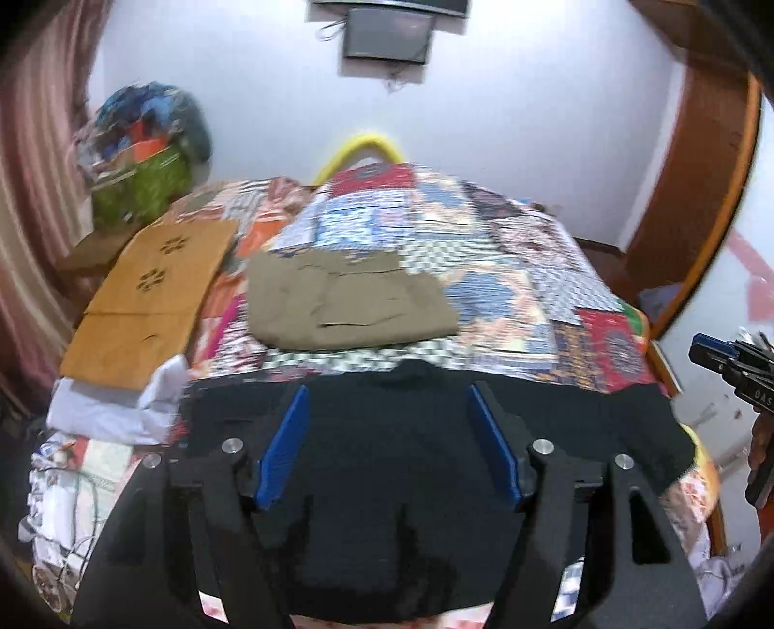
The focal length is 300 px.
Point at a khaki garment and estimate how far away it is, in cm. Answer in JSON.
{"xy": [315, 300], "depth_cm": 41.8}
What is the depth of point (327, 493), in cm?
20.8
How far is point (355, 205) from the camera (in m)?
0.671
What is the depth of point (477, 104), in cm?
124.1
